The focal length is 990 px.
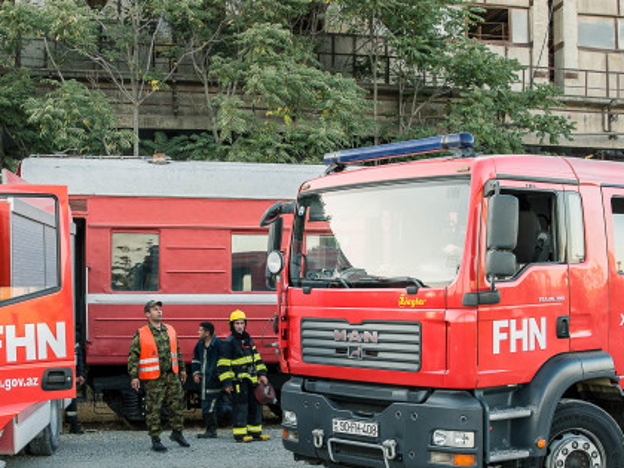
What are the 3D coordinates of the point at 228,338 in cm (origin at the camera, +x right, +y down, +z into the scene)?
(-95, 117, 1106)

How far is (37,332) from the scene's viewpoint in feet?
21.3

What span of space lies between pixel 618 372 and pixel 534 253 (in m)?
1.20

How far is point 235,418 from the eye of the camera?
35.3 ft

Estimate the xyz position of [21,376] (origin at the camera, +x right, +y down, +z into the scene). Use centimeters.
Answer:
(-188, 92, 627)

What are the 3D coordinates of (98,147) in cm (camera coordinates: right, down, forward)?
(-375, -151, 1737)

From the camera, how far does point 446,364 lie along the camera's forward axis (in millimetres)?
6581

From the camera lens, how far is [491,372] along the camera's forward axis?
6.62m

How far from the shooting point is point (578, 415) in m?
7.15

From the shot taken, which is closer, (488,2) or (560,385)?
(560,385)

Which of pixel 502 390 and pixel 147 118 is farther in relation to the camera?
pixel 147 118

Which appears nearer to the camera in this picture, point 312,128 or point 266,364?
point 266,364

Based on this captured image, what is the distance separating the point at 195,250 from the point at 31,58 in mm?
8939

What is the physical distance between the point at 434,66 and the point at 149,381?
12.2 meters

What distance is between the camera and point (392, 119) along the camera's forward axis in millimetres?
21530

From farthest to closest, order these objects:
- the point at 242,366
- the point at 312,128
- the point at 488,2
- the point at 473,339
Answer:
the point at 488,2 → the point at 312,128 → the point at 242,366 → the point at 473,339

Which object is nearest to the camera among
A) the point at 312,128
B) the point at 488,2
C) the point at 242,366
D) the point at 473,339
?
the point at 473,339

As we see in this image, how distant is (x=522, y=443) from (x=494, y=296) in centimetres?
104

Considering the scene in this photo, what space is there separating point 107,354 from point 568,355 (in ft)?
21.1

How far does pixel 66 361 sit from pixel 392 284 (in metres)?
2.33

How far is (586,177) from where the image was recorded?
7.40 meters

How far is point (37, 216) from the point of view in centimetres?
668

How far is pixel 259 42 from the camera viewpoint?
1792 cm
